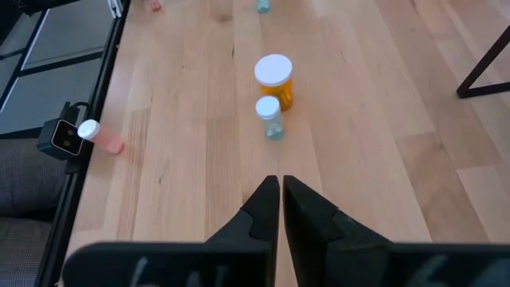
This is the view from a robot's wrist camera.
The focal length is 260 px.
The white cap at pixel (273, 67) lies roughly 22.4 centimetres from the fingertips.
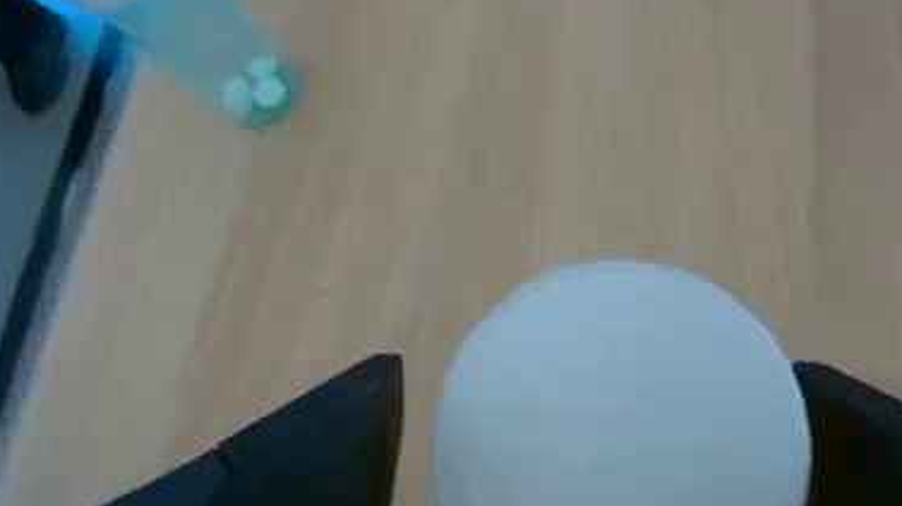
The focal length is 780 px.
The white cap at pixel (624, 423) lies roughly 2.3 centimetres from the fingertips.
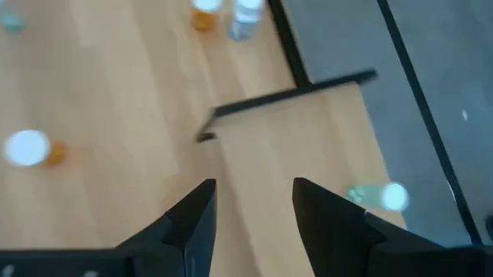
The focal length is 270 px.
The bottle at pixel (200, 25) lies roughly 40.9 centimetres from the fingertips.
